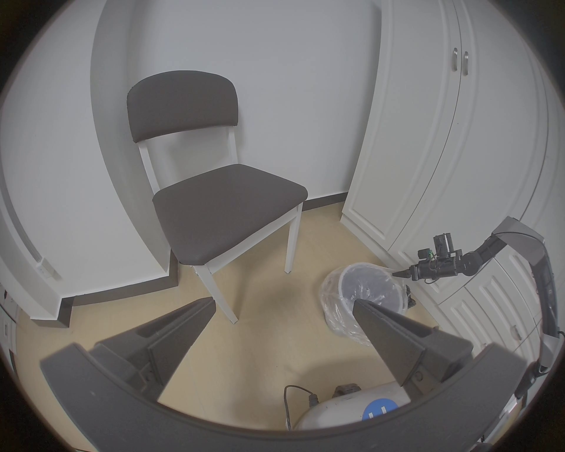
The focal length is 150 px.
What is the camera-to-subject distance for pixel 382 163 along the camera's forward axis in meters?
0.65

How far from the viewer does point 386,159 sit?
2.028ft

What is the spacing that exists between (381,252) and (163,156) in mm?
1212

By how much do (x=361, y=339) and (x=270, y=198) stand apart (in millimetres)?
491

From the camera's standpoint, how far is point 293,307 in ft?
1.95

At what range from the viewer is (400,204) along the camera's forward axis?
0.62m

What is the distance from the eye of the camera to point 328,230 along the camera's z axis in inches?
38.99

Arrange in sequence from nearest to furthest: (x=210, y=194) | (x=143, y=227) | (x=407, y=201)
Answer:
(x=210, y=194) → (x=143, y=227) → (x=407, y=201)

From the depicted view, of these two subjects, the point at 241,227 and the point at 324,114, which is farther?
the point at 324,114

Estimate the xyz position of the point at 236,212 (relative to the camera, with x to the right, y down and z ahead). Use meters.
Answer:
(-0.105, -0.035, 0.340)

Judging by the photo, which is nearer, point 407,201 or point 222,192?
point 222,192

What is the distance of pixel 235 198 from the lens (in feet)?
1.25

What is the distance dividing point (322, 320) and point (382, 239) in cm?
54.8

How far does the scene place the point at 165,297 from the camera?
558mm

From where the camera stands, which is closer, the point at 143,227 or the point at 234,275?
the point at 143,227

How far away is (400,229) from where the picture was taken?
25.46 inches

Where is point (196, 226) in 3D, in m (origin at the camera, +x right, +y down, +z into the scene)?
(-0.181, -0.002, 0.295)

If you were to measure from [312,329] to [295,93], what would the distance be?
1.05 m

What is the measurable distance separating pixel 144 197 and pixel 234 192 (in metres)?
0.43

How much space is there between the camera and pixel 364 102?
752mm

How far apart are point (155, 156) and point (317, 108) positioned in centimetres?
82.8

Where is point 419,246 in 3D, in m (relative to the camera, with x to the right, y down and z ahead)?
(0.649, 0.092, 0.566)

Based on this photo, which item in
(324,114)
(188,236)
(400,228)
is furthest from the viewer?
(324,114)
